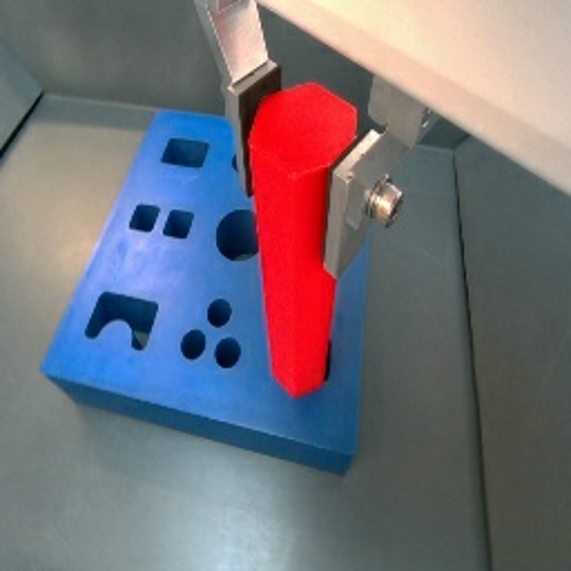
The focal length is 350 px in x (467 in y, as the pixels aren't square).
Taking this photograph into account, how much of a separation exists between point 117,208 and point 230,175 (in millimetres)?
105

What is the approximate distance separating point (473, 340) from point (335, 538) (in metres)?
0.171

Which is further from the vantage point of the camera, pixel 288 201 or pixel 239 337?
pixel 239 337

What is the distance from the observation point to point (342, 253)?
12.7 cm

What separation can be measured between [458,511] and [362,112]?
0.318m

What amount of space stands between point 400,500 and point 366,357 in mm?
87

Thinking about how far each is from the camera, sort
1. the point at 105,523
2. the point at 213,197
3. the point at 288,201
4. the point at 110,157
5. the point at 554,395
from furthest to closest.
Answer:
the point at 110,157 → the point at 213,197 → the point at 105,523 → the point at 554,395 → the point at 288,201

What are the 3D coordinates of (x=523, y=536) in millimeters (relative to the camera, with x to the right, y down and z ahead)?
(158, 122, 223)

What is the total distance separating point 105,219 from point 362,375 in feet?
0.961

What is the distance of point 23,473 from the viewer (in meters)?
0.269

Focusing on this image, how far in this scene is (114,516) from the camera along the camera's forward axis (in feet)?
0.836

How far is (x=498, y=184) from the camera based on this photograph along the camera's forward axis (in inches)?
12.74

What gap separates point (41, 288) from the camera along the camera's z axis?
0.340 m

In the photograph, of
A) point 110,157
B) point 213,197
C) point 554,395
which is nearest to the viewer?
point 554,395

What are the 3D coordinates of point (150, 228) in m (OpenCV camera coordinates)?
(-0.121, -0.040, 0.328)

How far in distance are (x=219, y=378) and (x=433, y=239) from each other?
242mm

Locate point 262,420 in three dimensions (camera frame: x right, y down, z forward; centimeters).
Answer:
(-1.1, 6.8, 23.3)

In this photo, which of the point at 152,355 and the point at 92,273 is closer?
the point at 152,355

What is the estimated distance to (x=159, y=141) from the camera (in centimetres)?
34.8

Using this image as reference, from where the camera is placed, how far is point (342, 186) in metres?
0.107

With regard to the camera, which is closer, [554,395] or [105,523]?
[554,395]

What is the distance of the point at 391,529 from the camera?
247mm

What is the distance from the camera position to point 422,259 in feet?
1.128
